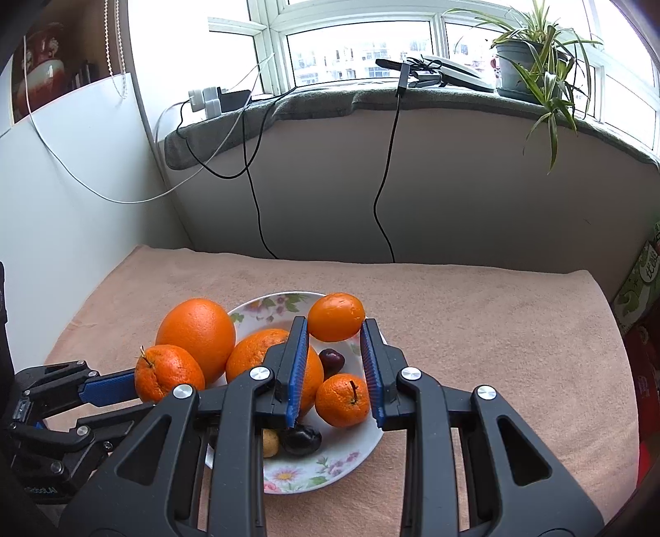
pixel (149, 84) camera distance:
365 millimetres.
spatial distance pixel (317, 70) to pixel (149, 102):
828 millimetres.
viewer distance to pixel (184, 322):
158 millimetres.
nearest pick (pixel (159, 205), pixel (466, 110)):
Pixel (466, 110).
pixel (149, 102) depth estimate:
388 millimetres.
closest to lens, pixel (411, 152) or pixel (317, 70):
Pixel (411, 152).
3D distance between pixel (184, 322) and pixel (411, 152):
349 millimetres.
